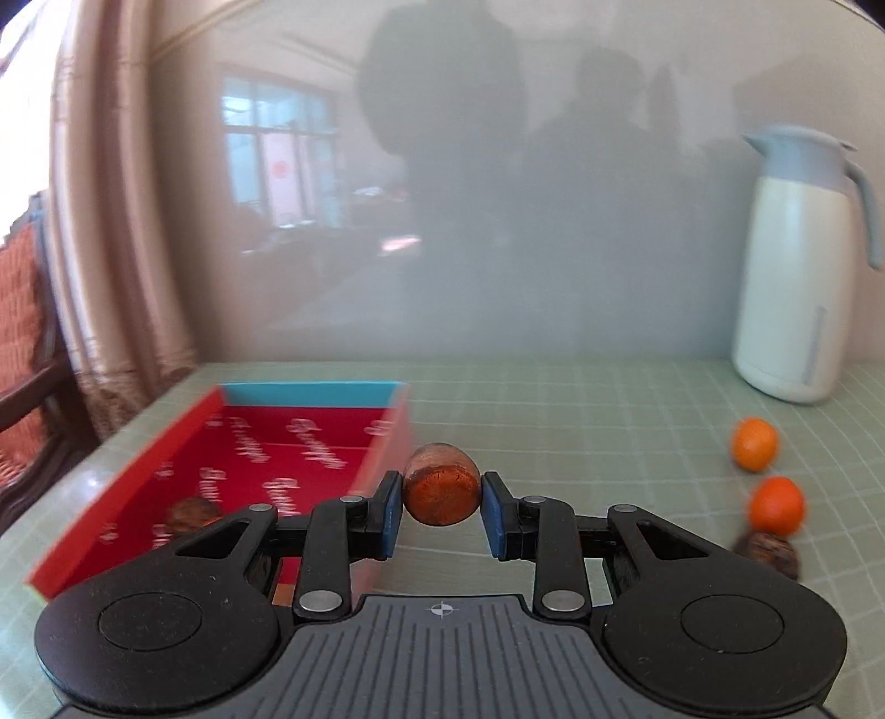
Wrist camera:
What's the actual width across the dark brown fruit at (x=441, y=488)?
Somewhere near 2.4 cm.
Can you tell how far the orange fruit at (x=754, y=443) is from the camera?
I'd say 22.8 cm.
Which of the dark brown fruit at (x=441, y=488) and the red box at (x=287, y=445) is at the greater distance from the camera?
The red box, by depth.
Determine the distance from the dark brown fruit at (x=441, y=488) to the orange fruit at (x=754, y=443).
The distance is about 24.4 cm.
